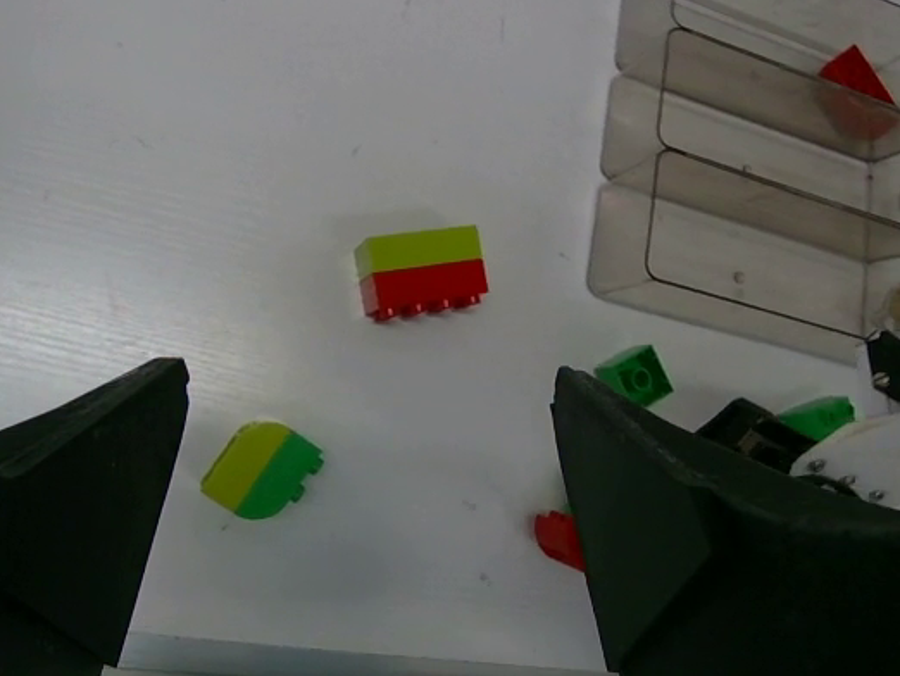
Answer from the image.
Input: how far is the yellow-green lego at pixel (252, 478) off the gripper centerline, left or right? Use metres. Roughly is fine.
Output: Maybe 0.06 m to the left.
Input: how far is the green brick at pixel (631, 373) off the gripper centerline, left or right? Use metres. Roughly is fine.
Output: Maybe 0.14 m to the right.
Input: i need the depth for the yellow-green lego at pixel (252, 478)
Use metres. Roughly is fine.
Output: Looks like 0.32 m.
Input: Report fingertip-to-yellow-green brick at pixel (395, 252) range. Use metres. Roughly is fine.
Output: My estimate: 0.21 m.
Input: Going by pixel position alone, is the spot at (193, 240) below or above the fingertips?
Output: The spot at (193, 240) appears above the fingertips in the shot.
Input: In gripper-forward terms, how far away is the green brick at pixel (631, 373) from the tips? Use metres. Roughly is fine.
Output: 0.14 m.
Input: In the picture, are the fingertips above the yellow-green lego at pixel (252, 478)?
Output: Yes.
